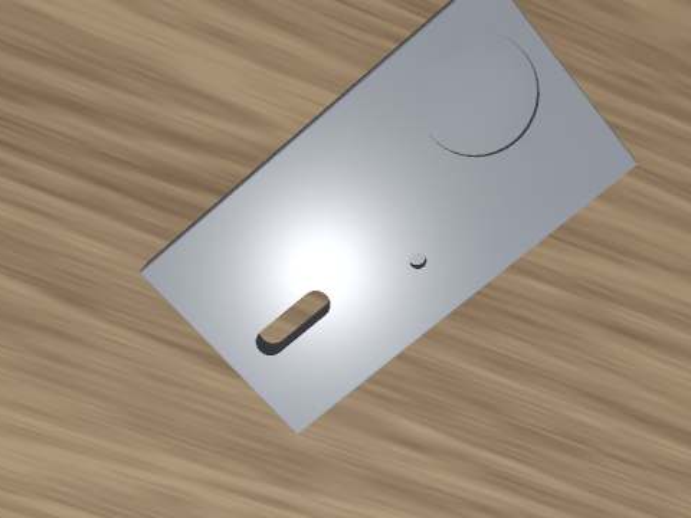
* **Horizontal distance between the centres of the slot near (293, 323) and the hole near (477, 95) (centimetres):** 9.2 cm
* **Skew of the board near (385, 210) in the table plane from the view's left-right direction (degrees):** 41°
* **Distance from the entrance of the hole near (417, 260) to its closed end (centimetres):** 0.5 cm
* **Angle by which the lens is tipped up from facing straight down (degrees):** 16°
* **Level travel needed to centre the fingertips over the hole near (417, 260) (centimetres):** 3.4 cm
